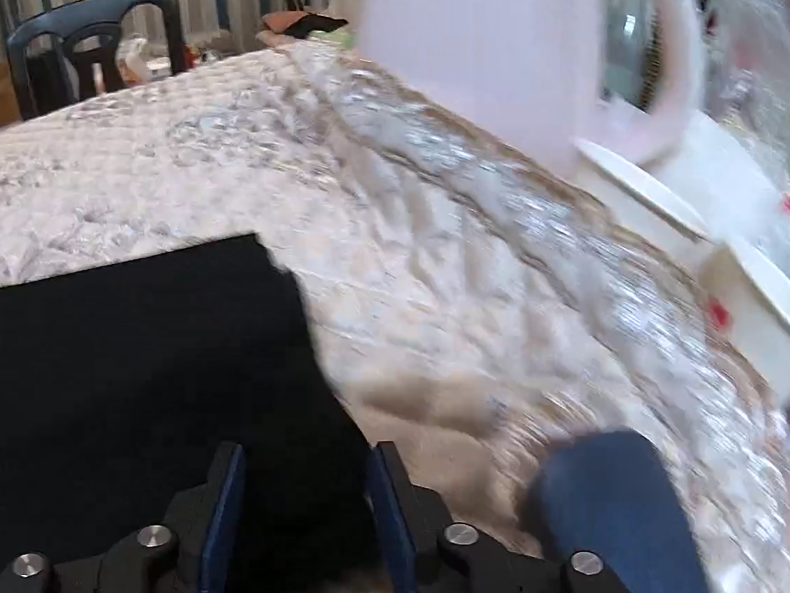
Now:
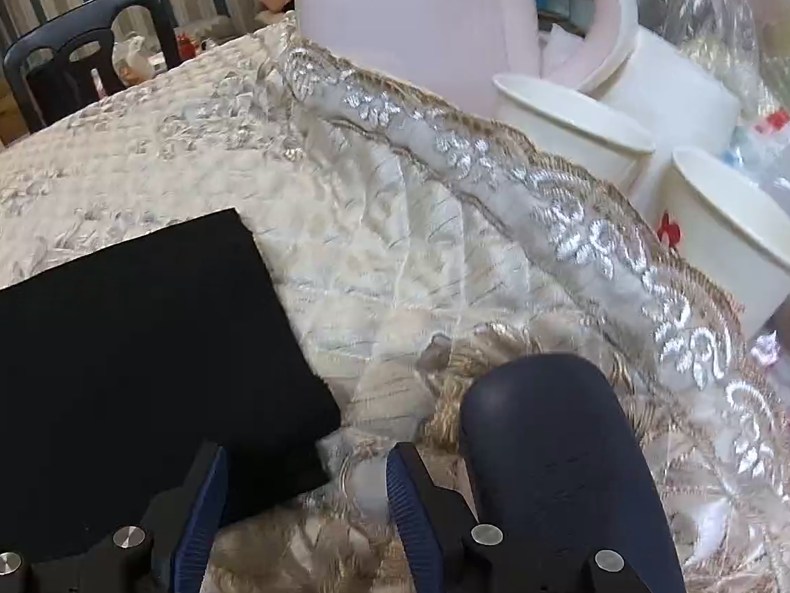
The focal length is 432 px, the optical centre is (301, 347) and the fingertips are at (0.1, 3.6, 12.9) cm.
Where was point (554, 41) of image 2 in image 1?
[614, 109]
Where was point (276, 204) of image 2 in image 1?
[308, 234]
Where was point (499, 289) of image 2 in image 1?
[557, 359]
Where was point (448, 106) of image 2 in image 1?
[531, 163]
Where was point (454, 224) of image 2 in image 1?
[513, 286]
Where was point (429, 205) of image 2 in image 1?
[487, 261]
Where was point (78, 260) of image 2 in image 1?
[86, 271]
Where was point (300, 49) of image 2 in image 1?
[362, 72]
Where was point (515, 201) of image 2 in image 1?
[587, 273]
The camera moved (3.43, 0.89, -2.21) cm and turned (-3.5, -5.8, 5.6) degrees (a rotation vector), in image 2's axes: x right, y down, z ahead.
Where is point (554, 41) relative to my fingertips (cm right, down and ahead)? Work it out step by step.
In image 1: (614, 109)
Lens distortion: too large to triangulate
Depth ≈ 15.2 cm
Right of the camera ≈ 13.2 cm
Down from the camera ≈ -16.0 cm
Offset = (right, down, depth) - fingertips = (13.2, -16.0, 15.2) - (0.1, 3.6, 12.9) = (13.1, -19.6, 2.3) cm
Between the fingers? no
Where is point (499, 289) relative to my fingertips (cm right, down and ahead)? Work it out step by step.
In image 1: (557, 359)
Lens distortion: too large to triangulate
Depth ≈ 16.2 cm
Right of the camera ≈ 8.1 cm
Down from the camera ≈ -2.4 cm
Offset = (right, down, depth) - fingertips = (8.1, -2.4, 16.2) - (0.1, 3.6, 12.9) = (8.0, -6.0, 3.3) cm
Between the fingers? no
